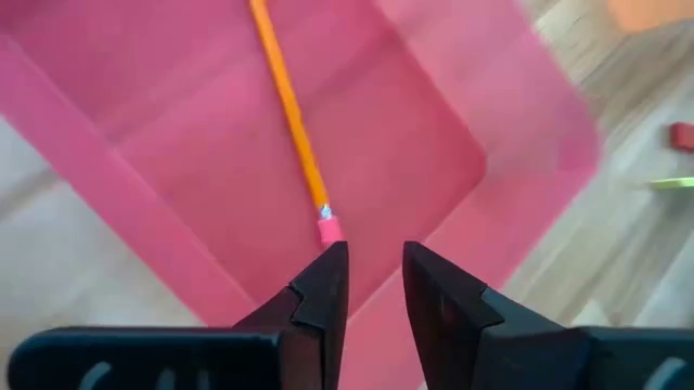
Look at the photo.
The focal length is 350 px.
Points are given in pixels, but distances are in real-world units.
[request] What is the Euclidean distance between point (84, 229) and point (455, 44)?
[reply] 23 cm
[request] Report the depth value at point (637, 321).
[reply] 27 cm
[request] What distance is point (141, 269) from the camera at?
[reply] 17 cm
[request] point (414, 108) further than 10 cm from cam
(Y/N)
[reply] Y
